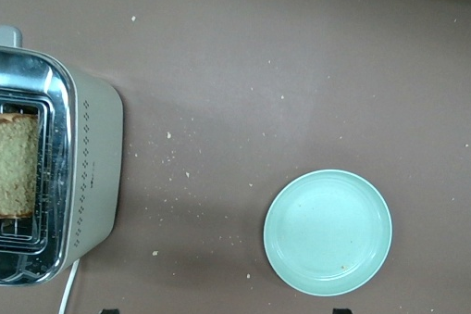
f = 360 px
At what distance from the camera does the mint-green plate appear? Approximately 564 millimeters.
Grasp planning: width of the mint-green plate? Approximately 199 millimeters.
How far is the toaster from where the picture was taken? Approximately 352 millimeters.
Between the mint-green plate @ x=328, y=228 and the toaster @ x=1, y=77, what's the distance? Approximately 461 millimeters.
